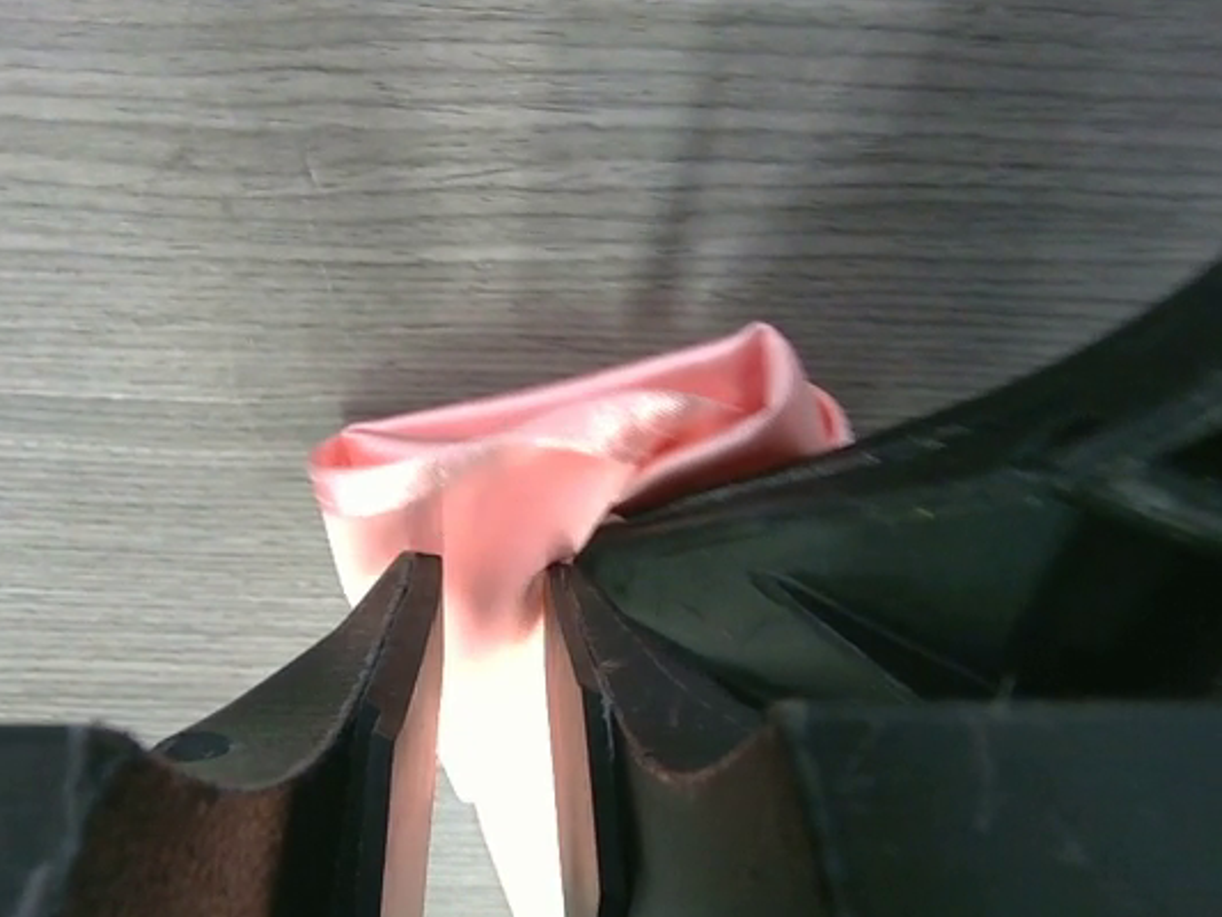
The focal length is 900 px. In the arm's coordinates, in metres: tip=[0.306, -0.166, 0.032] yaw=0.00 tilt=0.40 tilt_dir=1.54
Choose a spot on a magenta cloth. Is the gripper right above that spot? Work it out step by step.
Magenta cloth: at (496, 487)
Spot straight below the gripper: (491, 576)
Error right in the image ≈ 0.001 m
Error up in the image ≈ 0.017 m
Image right, in the arm's axes = (cos(yaw), sin(yaw)) = (cos(0.00), sin(0.00)) = (1.000, 0.000)
Image up, in the arm's axes = (-sin(yaw), cos(yaw)) = (0.000, 1.000)
Move = error right × image right + error up × image up = 0.001 × (1.000, 0.000) + 0.017 × (0.000, 1.000) = (0.001, 0.017) m
Target = tip + move = (0.306, -0.166) + (0.001, 0.017) = (0.307, -0.149) m
Distance to move = √(0.001² + 0.017²) = 0.017 m
Lined up (within 0.02 m)? 0.017 < 0.02, so yes
